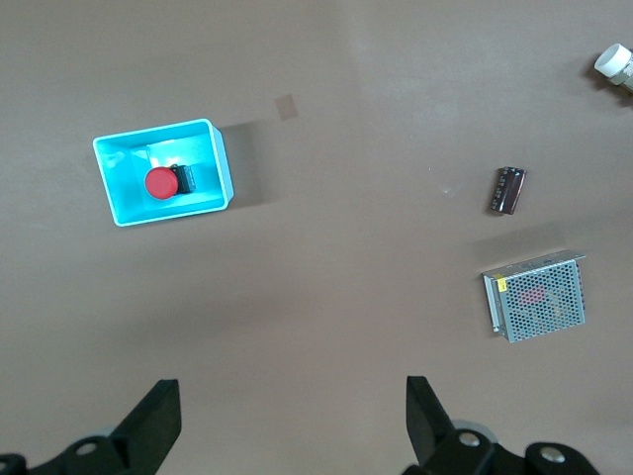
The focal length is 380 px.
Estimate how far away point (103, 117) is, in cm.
51.0
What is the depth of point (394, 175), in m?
0.526
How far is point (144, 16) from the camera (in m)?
0.485
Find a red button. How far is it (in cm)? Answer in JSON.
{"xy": [161, 182], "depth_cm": 44.9}
